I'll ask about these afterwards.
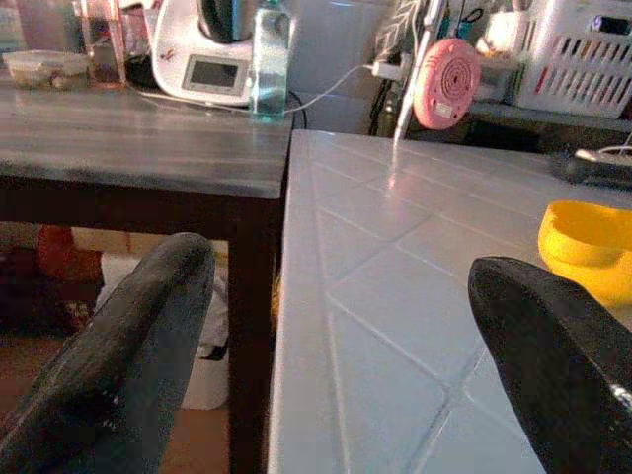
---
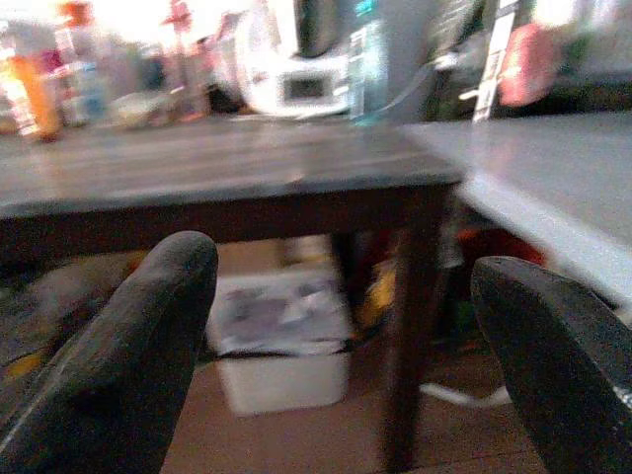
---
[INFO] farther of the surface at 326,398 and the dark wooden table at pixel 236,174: the surface at 326,398
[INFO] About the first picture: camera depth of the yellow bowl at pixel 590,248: 272 millimetres
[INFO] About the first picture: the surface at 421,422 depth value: 196 millimetres
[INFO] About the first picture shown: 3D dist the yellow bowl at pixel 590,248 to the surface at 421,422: 176 millimetres
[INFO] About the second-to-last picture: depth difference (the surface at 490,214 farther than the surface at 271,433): 274 millimetres
